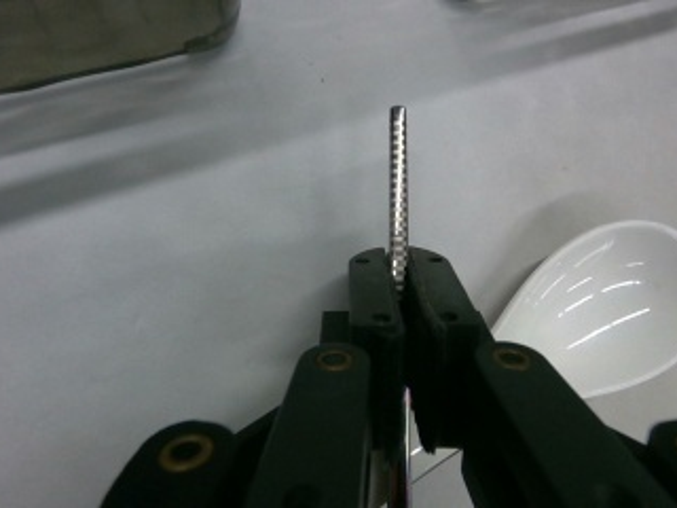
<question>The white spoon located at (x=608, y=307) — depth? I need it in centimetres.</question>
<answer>12.2</answer>
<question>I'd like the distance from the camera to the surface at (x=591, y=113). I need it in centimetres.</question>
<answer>14.4</answer>
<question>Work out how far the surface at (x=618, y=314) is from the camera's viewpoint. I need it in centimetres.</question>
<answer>12.2</answer>
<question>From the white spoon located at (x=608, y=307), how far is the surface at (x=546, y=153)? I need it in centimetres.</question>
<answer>4.9</answer>
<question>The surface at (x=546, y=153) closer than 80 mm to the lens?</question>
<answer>No.</answer>
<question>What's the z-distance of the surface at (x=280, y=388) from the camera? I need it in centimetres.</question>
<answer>10.3</answer>
